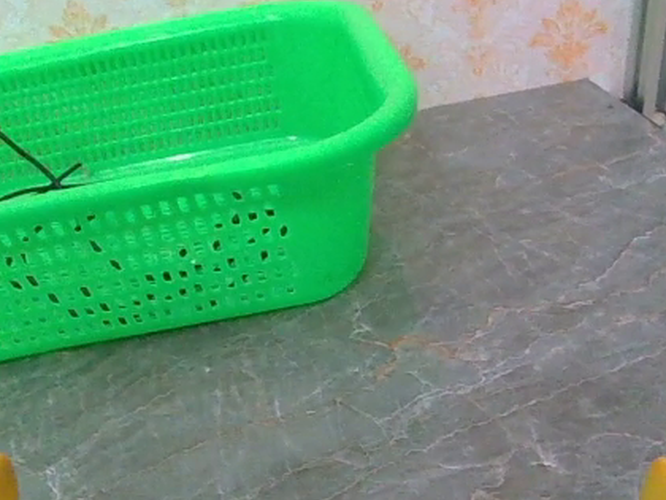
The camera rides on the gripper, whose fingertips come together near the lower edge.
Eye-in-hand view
Depth to the green basket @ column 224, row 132, please.

Roughly 46.2 cm.

pointing line of jaws within 4 cm of the green basket

No

